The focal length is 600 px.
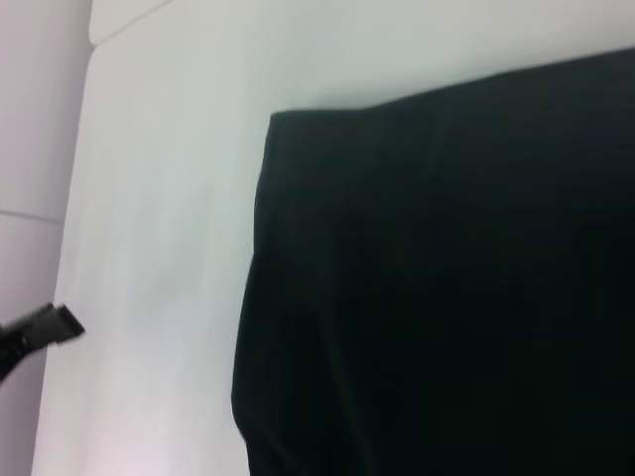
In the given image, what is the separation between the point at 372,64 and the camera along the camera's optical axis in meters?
0.366

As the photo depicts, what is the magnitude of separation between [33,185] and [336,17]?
0.549 metres

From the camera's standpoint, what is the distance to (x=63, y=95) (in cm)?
80.3

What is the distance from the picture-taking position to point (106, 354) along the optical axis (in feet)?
1.992

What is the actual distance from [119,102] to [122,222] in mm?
144

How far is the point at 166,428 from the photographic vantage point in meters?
0.499

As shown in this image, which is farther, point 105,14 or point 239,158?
point 105,14

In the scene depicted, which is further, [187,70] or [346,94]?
[187,70]

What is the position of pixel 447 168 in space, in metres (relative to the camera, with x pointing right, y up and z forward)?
(0.060, 0.035, 0.292)

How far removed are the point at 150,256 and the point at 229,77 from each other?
0.185 metres

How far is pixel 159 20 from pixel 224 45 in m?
0.149

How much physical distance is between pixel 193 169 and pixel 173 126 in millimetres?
68

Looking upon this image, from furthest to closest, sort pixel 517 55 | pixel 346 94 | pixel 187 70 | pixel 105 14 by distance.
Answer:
pixel 105 14
pixel 187 70
pixel 346 94
pixel 517 55

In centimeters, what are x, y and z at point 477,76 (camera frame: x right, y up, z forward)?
(7.7, 8.2, 30.4)

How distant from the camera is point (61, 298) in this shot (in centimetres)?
72.4

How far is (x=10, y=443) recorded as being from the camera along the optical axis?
794mm

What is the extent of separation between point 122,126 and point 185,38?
0.138 m

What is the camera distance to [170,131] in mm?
565

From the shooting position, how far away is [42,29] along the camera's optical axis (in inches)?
30.69

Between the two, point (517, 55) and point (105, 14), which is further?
point (105, 14)

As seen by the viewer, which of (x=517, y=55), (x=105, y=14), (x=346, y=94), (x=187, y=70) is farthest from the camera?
(x=105, y=14)

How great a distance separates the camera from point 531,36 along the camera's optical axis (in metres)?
0.286

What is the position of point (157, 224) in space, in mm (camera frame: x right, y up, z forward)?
(-155, 14, 562)
